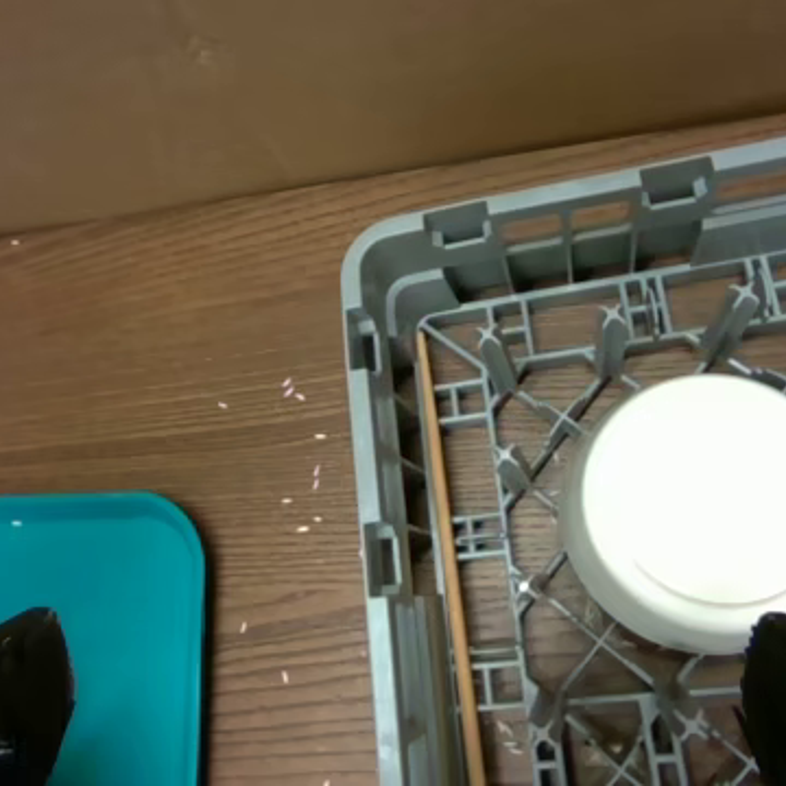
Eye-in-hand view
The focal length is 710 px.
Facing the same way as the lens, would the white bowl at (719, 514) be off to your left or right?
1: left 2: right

2: right

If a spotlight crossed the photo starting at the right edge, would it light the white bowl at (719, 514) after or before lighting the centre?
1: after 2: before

2: before

